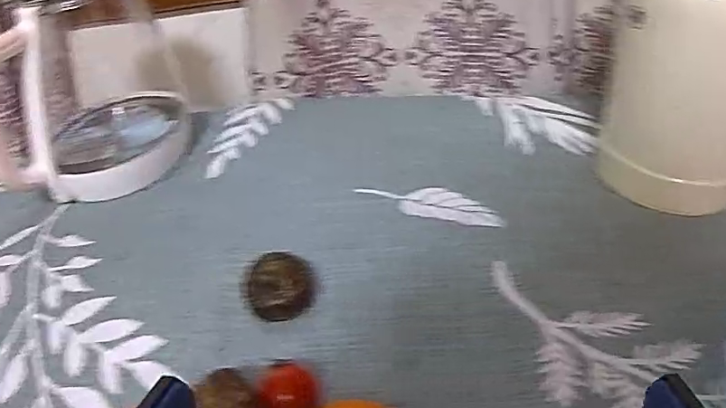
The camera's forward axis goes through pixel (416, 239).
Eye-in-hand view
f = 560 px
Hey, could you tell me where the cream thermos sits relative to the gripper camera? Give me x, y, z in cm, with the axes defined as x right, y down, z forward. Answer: (19.1, -11.6, 34.5)
